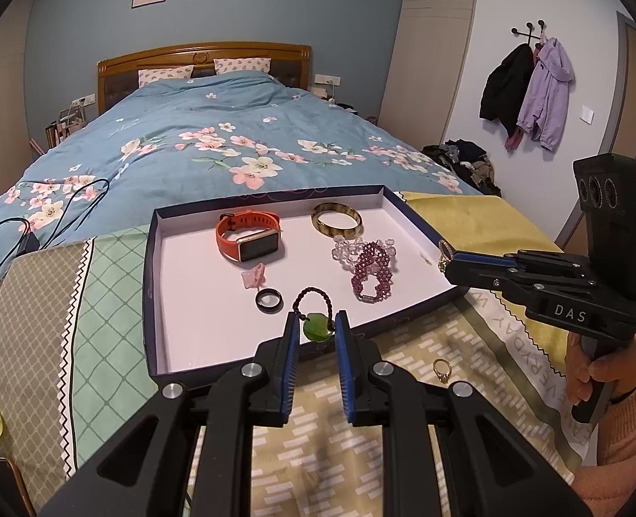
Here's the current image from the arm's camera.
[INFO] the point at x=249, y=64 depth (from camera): 150 centimetres
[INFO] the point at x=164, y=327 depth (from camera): 18 centimetres
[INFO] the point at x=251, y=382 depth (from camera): 7 centimetres
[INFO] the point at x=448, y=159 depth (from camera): 151 centimetres
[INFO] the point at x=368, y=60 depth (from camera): 198 centimetres
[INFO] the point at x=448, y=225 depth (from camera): 37 centimetres
